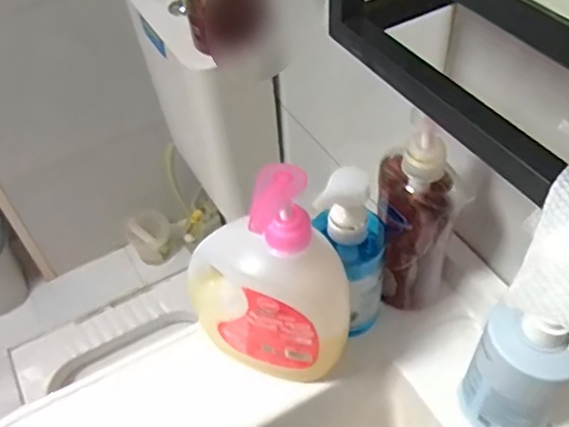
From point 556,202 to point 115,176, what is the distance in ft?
5.301

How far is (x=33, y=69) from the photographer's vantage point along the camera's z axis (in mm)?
1389

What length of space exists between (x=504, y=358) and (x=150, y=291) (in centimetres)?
131.1

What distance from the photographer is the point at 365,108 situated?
95.7 centimetres

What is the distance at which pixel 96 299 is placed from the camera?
159.6 centimetres

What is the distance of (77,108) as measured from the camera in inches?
61.10

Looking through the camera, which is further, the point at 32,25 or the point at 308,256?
the point at 32,25

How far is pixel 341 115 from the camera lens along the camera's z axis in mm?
950

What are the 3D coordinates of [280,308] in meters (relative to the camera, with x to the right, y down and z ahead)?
(-0.003, 0.075, 0.457)

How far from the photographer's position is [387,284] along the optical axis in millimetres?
560

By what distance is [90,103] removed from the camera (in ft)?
5.121

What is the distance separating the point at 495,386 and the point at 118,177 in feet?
4.903

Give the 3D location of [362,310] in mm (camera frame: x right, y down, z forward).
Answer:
(72, 91, 542)

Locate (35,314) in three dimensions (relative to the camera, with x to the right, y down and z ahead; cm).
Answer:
(-69.5, 28.2, 158.8)

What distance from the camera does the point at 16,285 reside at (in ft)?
5.221

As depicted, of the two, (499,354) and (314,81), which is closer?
(499,354)

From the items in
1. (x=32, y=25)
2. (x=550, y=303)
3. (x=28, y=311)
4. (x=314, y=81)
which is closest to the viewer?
(x=550, y=303)

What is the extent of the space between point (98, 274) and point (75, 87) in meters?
0.526

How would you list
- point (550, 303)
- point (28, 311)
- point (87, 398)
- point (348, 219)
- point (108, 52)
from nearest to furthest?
point (550, 303)
point (348, 219)
point (87, 398)
point (108, 52)
point (28, 311)

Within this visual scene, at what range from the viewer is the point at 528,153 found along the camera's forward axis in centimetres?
31.6

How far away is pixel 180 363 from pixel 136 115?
116.0cm

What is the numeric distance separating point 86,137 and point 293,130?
36.54 inches

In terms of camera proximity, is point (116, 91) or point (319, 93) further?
point (116, 91)
